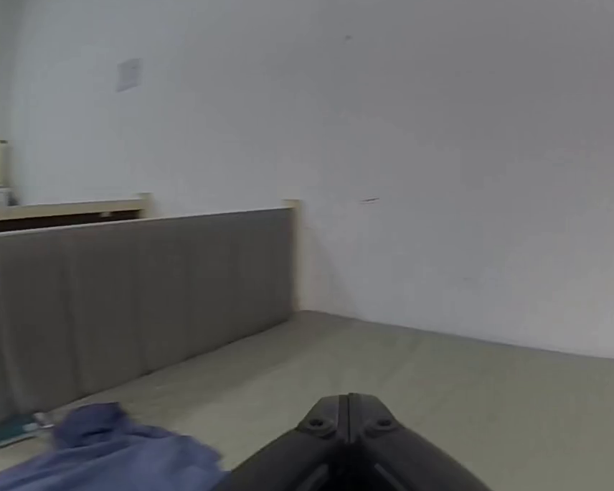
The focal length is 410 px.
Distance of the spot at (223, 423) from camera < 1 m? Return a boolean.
true
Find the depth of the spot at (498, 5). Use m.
0.956 m
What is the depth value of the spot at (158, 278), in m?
0.910 m
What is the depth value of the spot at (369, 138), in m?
1.243 m
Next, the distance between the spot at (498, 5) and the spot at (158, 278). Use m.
1.180 m
